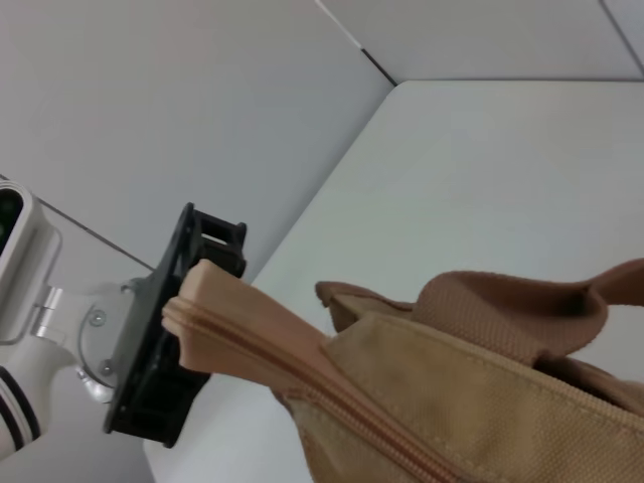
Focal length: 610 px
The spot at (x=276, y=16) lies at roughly 79.2 centimeters from the camera.
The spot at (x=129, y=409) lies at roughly 28.4 centimeters from the camera.
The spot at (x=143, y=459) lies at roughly 81.8 centimeters from the camera.
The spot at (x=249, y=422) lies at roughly 64.2 centimeters from the camera.
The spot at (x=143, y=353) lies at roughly 27.9 centimeters from the camera.
